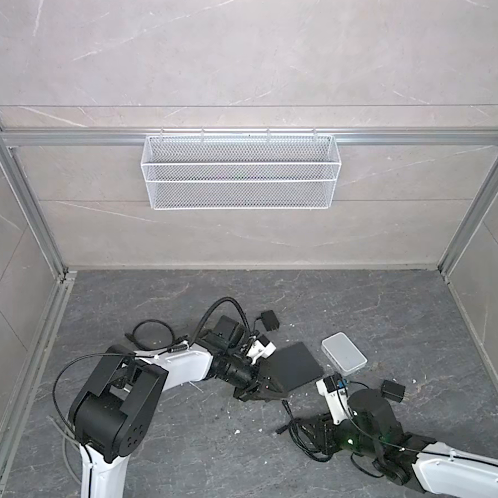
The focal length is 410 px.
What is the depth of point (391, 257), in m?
1.255
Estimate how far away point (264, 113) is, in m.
0.909
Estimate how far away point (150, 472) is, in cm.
85.6
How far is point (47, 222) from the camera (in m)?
1.149
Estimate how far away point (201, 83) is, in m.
0.859
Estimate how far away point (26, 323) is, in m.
1.083
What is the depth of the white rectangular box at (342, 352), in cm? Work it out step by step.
True span ≈ 11.0 cm
Edge pixels: (328, 335), (357, 369)
Span in pixels = √((357 − 328)² + (369 − 335)²) = 45 px
Distance from the camera = focal length × true span / span in pixels = 410 × 11.0 / 45 = 100.2 cm
